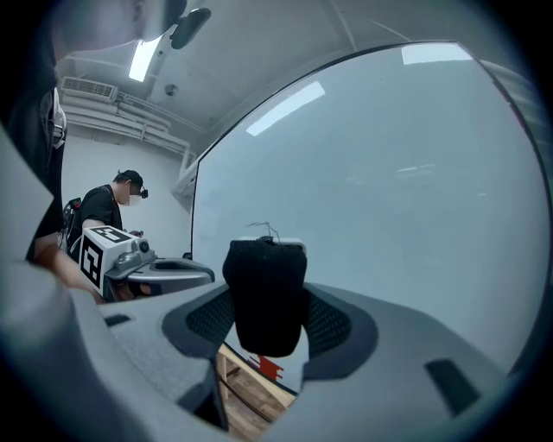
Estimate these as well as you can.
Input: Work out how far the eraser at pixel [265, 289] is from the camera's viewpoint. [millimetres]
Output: 77
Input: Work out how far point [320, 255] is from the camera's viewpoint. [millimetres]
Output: 236
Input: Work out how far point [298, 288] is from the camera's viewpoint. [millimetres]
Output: 79
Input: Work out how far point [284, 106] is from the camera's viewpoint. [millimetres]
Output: 318
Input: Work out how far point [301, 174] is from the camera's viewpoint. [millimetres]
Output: 273
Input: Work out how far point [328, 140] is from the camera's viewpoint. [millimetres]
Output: 236
